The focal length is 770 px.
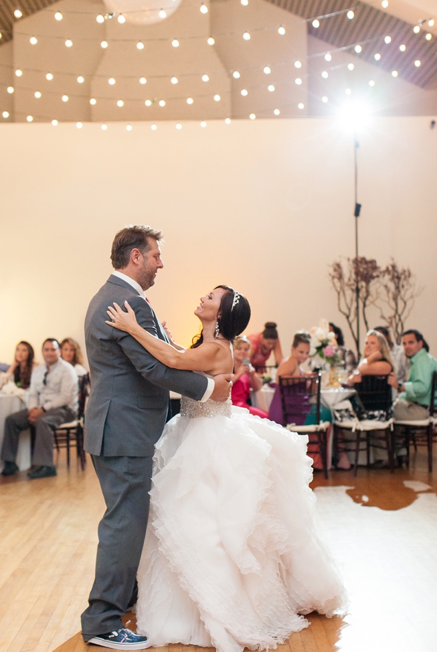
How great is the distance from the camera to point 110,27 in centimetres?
1111

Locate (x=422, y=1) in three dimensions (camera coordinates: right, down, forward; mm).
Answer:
(2448, -3897, 9192)

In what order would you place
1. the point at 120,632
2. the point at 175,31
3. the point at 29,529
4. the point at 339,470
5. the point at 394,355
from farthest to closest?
the point at 175,31 → the point at 394,355 → the point at 339,470 → the point at 29,529 → the point at 120,632

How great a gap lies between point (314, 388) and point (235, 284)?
3722mm

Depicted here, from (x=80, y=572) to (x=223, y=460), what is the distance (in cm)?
157

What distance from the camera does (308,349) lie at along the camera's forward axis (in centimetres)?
700

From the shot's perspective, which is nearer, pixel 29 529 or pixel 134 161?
pixel 29 529

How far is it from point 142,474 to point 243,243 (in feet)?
23.7

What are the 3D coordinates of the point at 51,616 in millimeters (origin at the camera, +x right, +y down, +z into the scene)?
(-810, 1404, 3713)

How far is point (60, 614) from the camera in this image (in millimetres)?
3733

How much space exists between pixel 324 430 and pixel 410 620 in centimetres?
337

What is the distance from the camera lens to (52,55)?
11319 millimetres

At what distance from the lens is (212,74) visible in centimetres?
1092

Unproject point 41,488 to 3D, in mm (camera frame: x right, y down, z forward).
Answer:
(-1522, 1398, 6602)

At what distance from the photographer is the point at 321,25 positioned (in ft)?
37.5

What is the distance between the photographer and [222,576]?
3231mm

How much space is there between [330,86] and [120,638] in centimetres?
1013

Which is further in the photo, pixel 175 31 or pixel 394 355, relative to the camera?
pixel 175 31

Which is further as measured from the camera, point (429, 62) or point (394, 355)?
point (429, 62)

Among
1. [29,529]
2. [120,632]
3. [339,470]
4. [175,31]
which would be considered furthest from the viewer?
[175,31]

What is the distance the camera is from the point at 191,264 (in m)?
10.3

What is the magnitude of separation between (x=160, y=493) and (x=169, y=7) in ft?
23.0

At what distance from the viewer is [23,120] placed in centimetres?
1121
